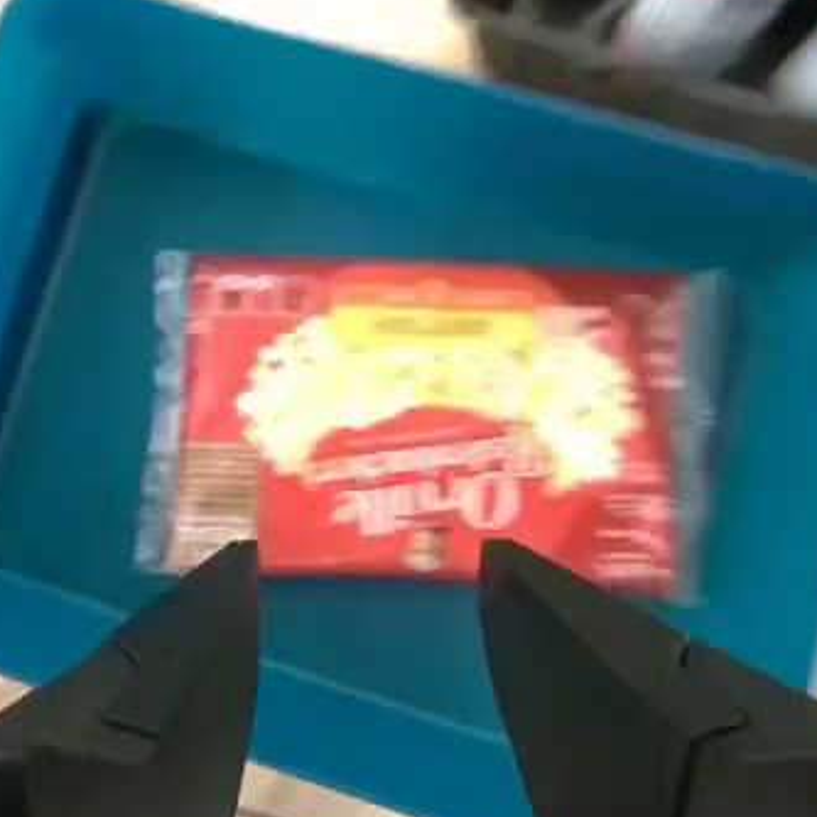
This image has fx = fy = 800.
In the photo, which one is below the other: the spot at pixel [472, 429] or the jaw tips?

In the photo, the jaw tips are below the spot at pixel [472, 429].

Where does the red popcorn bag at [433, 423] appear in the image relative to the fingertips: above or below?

The red popcorn bag at [433, 423] appears above the fingertips in the image.

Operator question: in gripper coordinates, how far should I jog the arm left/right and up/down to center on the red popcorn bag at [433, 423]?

The gripper should go 28 millimetres to the right and 25 millimetres down.

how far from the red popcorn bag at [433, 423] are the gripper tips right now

Estimated at 134 millimetres.

